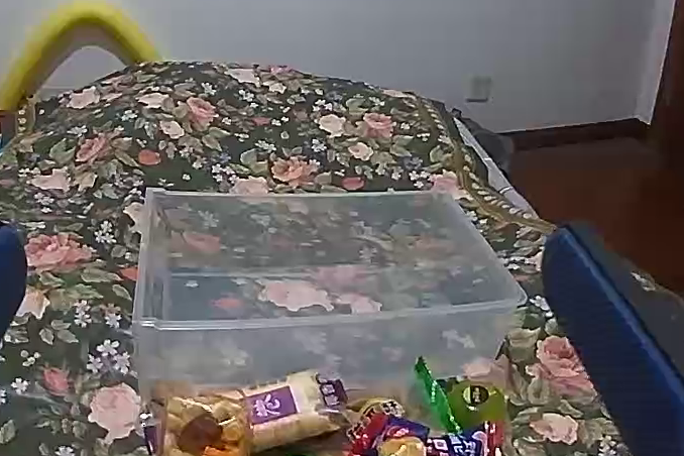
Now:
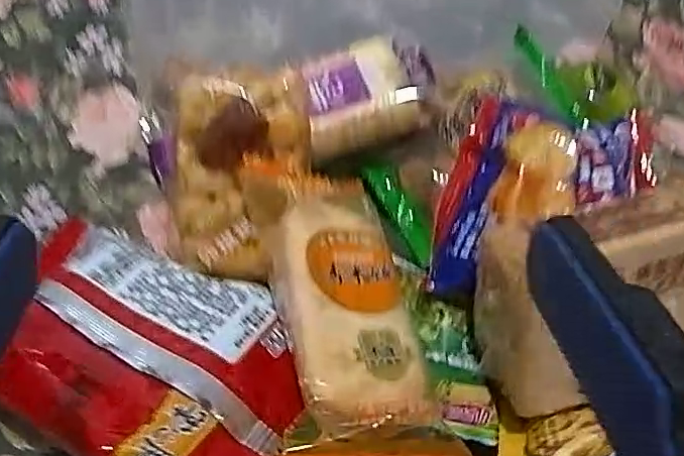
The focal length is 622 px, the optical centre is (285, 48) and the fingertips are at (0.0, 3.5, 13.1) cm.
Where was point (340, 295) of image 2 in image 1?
out of view
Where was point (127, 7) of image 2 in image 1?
[134, 333]
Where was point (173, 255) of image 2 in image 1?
out of view
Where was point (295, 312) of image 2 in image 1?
out of view
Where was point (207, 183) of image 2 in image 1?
out of view
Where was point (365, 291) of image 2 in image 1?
out of view
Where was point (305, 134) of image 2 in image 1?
[247, 435]
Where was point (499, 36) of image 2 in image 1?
[408, 363]
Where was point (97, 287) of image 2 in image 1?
out of view
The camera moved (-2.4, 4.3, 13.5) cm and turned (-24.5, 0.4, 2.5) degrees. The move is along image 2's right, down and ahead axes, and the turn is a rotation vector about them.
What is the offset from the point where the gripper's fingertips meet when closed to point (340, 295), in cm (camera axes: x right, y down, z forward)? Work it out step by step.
Match in image 1: out of view, so can't triangulate
Depth ≈ 16.0 cm
Right of the camera ≈ 1.5 cm
Down from the camera ≈ 6.8 cm
Offset = (right, down, depth) − fingertips = (1.5, 6.8, 16.0) − (0.0, 3.5, 13.1) = (1.5, 3.3, 2.9) cm
Would the fingertips close on that exact spot? no
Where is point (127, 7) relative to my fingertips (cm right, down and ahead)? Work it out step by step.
Match in image 1: (134, 333)
Lens distortion: too large to triangulate
Depth ≈ 24.5 cm
Right of the camera ≈ -6.4 cm
Down from the camera ≈ -1.6 cm
Offset = (right, down, depth) − fingertips = (-6.4, -1.6, 24.5) − (0.0, 3.5, 13.1) = (-6.4, -5.1, 11.4) cm
Would the fingertips close on that exact spot? no
